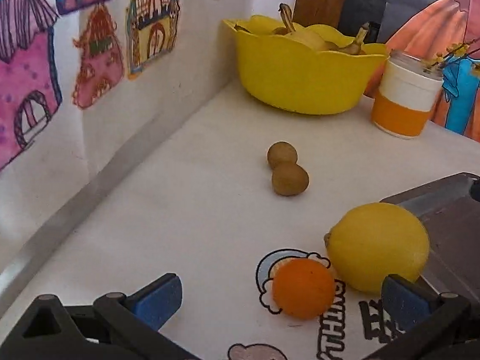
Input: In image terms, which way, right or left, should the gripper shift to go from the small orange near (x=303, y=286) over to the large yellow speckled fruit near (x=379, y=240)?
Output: right
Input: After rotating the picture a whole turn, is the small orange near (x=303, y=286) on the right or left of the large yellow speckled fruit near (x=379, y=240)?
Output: left
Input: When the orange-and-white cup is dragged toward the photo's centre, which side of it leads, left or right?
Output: left
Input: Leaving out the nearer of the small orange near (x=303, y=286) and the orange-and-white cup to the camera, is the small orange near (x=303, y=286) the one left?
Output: no
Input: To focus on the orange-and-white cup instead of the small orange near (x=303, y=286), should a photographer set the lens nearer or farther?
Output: farther
